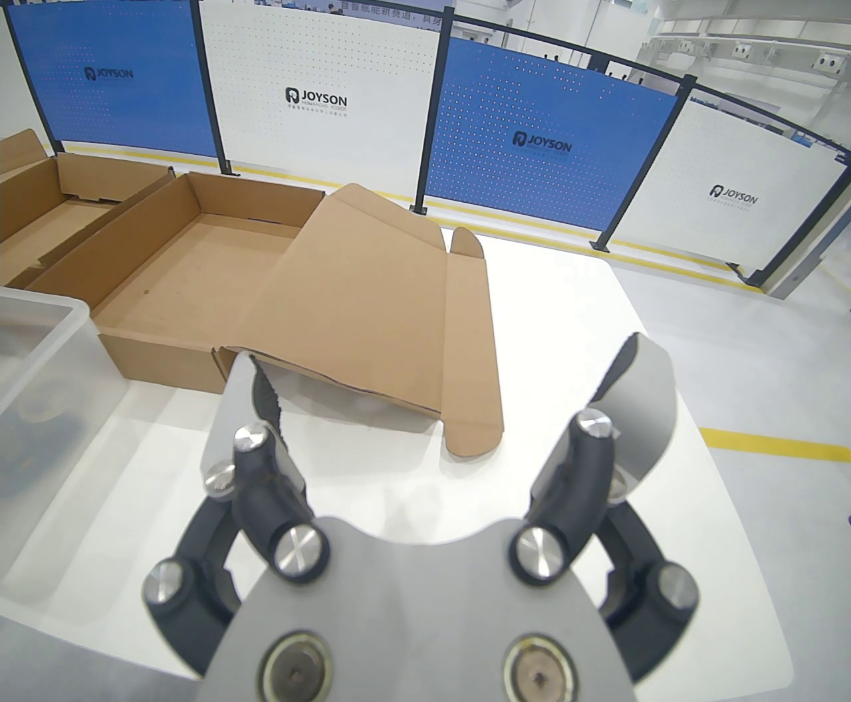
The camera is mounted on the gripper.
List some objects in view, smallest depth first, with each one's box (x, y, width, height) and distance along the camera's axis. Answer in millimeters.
- open cardboard box: [29, 173, 474, 283]; 361 mm
- white partition panel: [201, 2, 238, 194]; 1987 mm
- blue partition panel: [426, 39, 249, 191]; 2016 mm
- white partition panel: [614, 101, 230, 168]; 2038 mm

